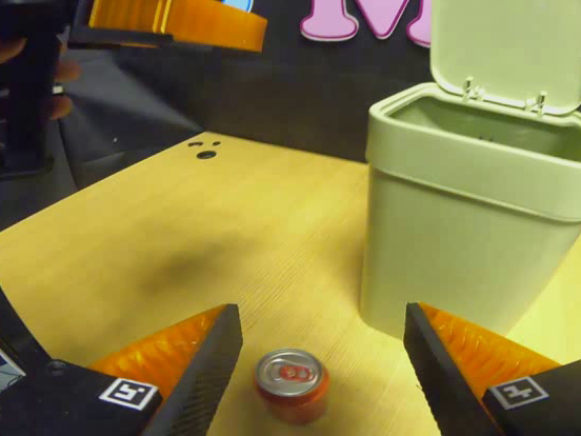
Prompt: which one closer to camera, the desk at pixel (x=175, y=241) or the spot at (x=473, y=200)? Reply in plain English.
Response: Pretty sure it's the spot at (x=473, y=200).

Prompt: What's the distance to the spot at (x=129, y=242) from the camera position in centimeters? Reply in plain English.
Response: 53.1 centimeters from the camera.

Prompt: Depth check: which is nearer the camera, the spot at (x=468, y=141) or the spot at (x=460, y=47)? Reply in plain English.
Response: The spot at (x=468, y=141) is closer to the camera.

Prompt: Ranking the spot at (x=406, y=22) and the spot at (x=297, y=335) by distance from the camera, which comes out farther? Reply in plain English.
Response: The spot at (x=406, y=22), I'd say.

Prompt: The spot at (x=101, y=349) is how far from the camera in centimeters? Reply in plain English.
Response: Roughly 34.7 centimeters.

